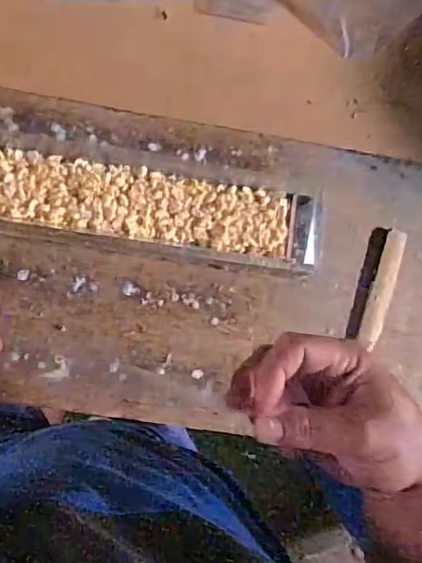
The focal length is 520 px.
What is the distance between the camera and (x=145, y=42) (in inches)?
23.03

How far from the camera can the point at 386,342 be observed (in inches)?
23.85

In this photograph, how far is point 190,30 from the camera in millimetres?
604

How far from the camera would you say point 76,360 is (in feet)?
1.673

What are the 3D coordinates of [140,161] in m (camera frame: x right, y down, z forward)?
(-0.072, -0.117, 0.509)

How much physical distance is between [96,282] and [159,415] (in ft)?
0.488

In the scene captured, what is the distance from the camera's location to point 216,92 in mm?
620

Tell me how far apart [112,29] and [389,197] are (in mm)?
351

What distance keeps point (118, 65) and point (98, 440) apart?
0.399 meters

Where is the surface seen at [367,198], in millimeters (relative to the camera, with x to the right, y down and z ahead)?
(157, -88, 601)

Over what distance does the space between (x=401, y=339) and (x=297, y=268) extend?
15.1 centimetres

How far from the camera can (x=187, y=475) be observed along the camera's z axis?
0.392m

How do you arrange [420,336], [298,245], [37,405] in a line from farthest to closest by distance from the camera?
[420,336], [298,245], [37,405]

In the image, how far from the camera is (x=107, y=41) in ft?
1.858

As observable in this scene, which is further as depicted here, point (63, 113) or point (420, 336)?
point (420, 336)

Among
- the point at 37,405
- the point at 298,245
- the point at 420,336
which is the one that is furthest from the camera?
the point at 420,336

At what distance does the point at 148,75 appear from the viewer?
23.11 inches

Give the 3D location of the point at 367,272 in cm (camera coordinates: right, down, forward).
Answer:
(15.9, -1.0, 60.5)

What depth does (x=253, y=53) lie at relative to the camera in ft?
2.053

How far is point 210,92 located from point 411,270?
0.967ft

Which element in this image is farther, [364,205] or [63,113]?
[364,205]

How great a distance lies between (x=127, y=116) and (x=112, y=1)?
0.149m

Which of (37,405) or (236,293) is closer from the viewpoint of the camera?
(37,405)
